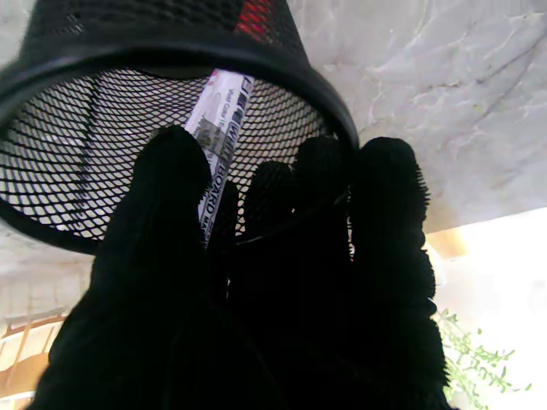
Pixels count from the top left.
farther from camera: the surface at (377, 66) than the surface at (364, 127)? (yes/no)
no
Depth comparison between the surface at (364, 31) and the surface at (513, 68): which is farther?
the surface at (513, 68)
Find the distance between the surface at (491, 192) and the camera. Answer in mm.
around 376 millimetres
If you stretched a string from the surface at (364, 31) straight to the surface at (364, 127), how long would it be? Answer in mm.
around 76 millimetres
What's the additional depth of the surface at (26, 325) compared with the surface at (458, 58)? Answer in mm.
around 353 millimetres
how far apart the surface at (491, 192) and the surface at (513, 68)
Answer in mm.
around 213 millimetres
